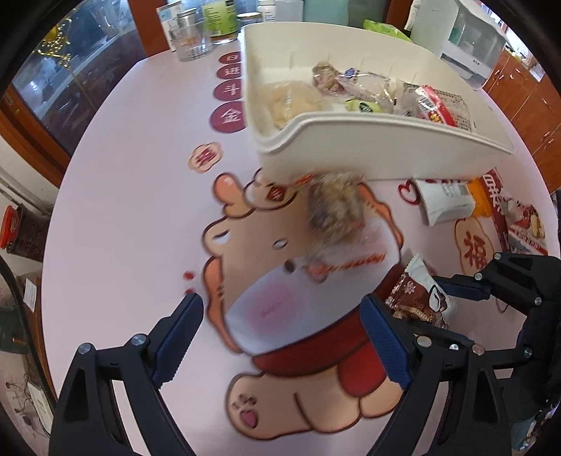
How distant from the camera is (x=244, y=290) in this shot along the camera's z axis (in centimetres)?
16.2

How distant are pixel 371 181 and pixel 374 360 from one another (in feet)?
0.536

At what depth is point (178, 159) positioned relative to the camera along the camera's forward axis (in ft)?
0.674

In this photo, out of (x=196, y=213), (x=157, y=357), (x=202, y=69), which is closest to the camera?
(x=157, y=357)

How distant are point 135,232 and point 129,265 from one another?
3.3 centimetres

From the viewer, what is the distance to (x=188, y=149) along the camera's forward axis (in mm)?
210

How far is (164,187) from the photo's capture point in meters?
0.194

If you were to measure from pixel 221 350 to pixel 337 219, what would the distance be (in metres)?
0.132

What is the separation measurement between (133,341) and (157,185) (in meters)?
0.177

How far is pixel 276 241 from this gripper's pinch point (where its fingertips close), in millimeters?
54

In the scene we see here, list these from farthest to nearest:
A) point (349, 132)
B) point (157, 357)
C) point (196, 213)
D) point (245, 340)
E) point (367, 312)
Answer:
point (196, 213) → point (245, 340) → point (349, 132) → point (367, 312) → point (157, 357)

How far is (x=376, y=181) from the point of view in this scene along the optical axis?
0.636 ft

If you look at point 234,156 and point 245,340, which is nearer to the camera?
point 245,340

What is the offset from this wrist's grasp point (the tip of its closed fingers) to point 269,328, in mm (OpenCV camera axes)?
(-7, 33, 22)

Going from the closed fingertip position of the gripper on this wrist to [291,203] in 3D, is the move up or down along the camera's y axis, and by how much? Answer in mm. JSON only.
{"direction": "up", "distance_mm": 64}

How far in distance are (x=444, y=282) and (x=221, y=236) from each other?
7.45 inches

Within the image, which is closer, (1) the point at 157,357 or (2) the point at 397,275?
(1) the point at 157,357

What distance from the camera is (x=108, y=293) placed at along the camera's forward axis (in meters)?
0.159

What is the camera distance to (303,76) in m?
0.254

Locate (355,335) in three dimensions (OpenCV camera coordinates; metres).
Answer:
(0.060, 0.076, 0.149)

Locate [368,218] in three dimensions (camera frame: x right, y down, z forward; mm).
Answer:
(80, -18, 181)

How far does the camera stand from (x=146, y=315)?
15.4 centimetres

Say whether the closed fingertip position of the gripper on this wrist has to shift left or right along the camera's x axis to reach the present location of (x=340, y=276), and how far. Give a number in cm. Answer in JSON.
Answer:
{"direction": "right", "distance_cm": 4.9}

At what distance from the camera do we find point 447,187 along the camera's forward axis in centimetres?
17.3

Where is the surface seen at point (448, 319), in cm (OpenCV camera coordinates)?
(16.3, 7.8, 14.8)

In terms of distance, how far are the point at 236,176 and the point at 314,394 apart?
0.201 meters

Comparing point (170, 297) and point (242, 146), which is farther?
point (242, 146)
